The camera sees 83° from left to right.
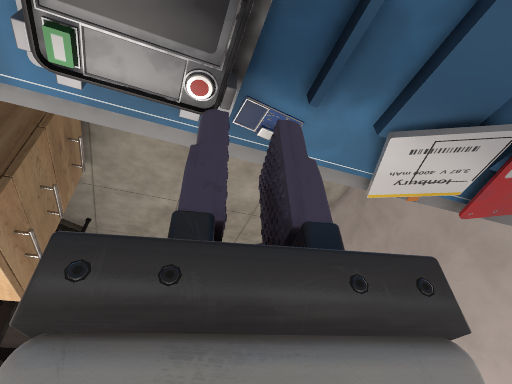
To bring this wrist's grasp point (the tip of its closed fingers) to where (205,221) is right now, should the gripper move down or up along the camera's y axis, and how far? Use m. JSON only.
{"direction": "down", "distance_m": 0.027}

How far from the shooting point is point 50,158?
85.3 centimetres

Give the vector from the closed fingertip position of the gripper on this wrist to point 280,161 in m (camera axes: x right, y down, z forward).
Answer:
(0.014, 0.008, -0.024)

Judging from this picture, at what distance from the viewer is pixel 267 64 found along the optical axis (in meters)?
0.141

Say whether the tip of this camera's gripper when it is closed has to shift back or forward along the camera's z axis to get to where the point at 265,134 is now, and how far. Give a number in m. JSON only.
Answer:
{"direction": "forward", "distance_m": 0.040}

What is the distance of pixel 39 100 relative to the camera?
161mm

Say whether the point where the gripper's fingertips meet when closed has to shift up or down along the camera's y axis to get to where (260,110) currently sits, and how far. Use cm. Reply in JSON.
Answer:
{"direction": "up", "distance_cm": 2.6}

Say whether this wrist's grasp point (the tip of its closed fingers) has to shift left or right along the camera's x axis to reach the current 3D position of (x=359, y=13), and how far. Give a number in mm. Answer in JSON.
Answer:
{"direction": "right", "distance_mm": 47}

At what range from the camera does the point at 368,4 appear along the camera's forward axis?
0.376 feet

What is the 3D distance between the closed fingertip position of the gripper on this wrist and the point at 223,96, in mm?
27

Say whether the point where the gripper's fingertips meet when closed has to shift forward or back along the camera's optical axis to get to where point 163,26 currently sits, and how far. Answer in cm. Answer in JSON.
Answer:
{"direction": "back", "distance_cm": 1.9}

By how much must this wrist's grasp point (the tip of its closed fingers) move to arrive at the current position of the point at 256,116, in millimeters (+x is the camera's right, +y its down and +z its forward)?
(5, -24, 33)

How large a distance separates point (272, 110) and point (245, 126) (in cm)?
1.8

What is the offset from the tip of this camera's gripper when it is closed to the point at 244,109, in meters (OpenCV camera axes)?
(-0.002, -0.026, 0.030)

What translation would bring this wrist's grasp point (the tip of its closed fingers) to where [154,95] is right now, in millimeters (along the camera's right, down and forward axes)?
(-42, -25, 2)

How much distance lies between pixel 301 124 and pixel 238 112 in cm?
3.7

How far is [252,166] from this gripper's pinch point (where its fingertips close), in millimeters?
1188

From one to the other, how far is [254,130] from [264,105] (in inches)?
0.68

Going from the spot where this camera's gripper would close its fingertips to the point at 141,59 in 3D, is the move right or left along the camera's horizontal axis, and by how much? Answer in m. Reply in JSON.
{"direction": "left", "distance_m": 0.043}

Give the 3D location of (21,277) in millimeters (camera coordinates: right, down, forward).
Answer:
(-669, 244, 829)
